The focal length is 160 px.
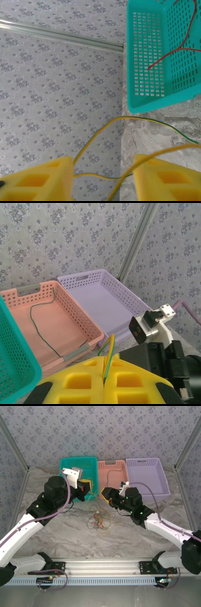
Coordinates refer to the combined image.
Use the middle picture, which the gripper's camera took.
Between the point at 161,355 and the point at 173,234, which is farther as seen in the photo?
the point at 173,234

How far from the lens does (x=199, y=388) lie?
0.182 metres

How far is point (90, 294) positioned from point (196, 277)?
44.8 centimetres

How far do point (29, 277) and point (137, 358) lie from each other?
0.541 m

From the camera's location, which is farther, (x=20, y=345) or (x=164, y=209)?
(x=164, y=209)

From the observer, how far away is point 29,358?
1.152 feet

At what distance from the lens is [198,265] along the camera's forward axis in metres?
0.646

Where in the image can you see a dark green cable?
[39, 335]

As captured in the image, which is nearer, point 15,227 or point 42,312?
point 15,227

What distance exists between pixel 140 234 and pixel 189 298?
375mm

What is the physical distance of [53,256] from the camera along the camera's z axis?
605mm

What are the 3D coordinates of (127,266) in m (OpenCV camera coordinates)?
(0.151, -0.201, 0.903)

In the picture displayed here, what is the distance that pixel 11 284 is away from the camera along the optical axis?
0.576 metres

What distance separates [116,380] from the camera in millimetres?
70

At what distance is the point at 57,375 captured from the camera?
0.069 m

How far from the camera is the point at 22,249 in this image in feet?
1.703

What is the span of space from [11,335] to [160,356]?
1.178 ft

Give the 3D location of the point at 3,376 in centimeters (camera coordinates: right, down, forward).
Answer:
(-24.1, 18.2, 40.5)

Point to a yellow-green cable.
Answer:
(111, 348)
